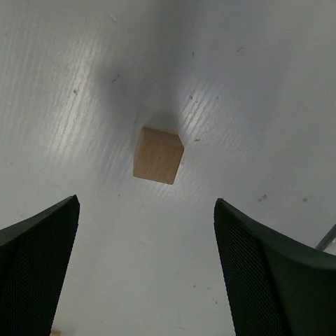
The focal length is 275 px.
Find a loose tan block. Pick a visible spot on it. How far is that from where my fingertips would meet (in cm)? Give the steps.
Where the fingertips would meet: pixel (144, 202), depth ≈ 14.9 cm
Loose tan block: pixel (158, 155), depth ≈ 18.7 cm
Ahead = object depth − fingertip depth = 18.7 − 14.9 = 3.8 cm
Right of the fingertips ≈ 0.8 cm
Down from the fingertips ≈ -2.7 cm
Straight-line distance = √(ahead² + right² + down²) = √(3.8² + 0.8² + (-2.7)²) = 4.7 cm
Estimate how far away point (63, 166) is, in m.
0.219
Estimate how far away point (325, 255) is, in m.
0.076
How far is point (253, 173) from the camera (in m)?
0.232
